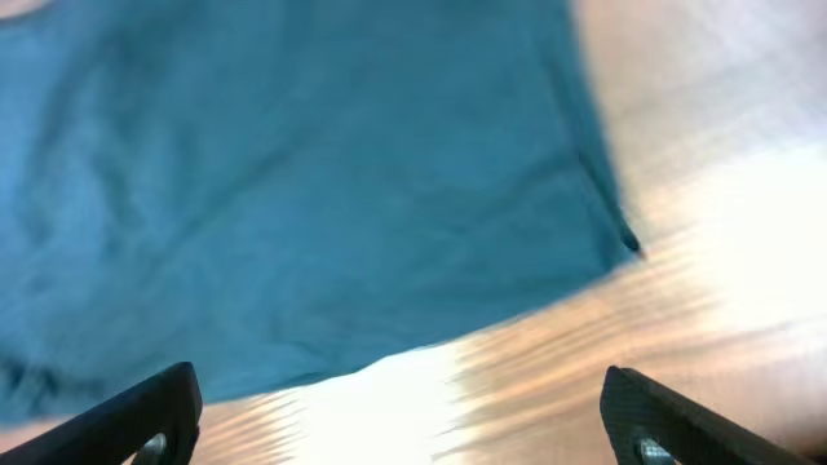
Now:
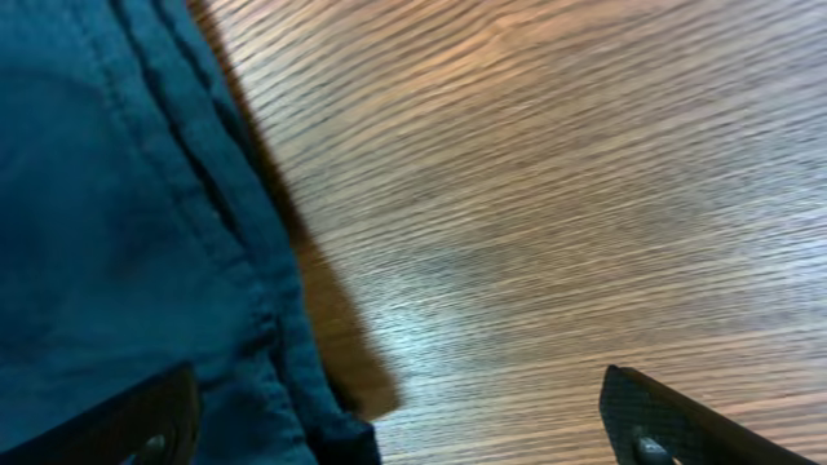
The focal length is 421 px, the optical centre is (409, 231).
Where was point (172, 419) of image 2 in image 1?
on the gripper
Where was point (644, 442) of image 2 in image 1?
on the gripper
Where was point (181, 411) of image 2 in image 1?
on the gripper
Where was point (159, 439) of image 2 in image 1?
on the gripper
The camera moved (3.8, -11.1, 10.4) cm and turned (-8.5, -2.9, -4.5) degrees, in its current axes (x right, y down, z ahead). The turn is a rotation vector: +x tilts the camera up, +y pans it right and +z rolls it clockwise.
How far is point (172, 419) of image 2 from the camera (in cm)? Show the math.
Same point in image 1: it moves with the camera, so can't triangulate
Depth by eye ≈ 8.3 cm
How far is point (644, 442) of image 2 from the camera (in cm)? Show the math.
Same point in image 1: it moves with the camera, so can't triangulate
Depth by eye ≈ 8.1 cm
